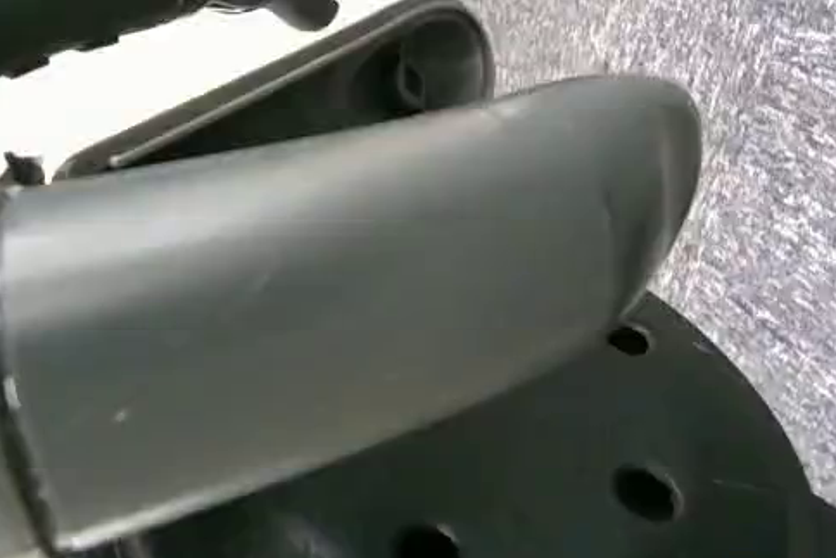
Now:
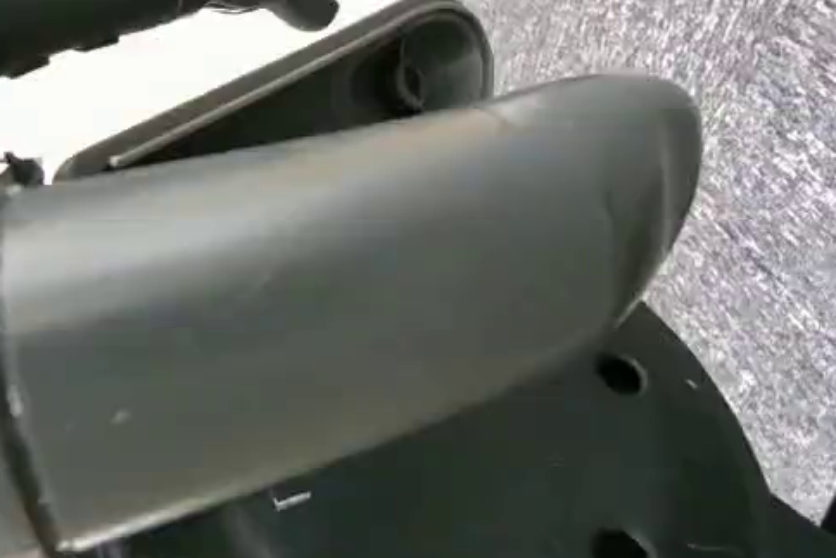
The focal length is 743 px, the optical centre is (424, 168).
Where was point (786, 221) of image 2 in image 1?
[797, 287]
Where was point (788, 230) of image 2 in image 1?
[800, 296]
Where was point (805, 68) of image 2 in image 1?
[791, 132]
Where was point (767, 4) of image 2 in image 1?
[746, 76]
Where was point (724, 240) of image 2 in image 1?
[737, 315]
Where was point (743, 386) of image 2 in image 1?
hidden
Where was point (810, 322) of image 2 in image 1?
out of view
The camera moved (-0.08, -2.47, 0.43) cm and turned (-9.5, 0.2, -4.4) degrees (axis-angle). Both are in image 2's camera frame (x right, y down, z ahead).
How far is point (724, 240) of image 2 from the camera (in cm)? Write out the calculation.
Same point in image 1: (737, 315)
Lens distortion: small
Corrected for the turn = (737, 315) rotated by (9.5, -0.2, 4.4) degrees = (720, 213)
Shift in y = 213 - 240 = -27 px
Pixels from centre = 213 - 168 = 45 px
Depth = (focal length × move down - pixels from centre × move ahead) / shift = (743 × (-2.47) - 45 × 0.43) / (-27) = (-1835.21 - 19.35) / (-27) = -1854.56 / (-27) = 68.7 cm
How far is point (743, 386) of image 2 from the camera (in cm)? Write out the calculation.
Same point in image 1: hidden, so can't triangulate
Depth ≈ 67.4 cm
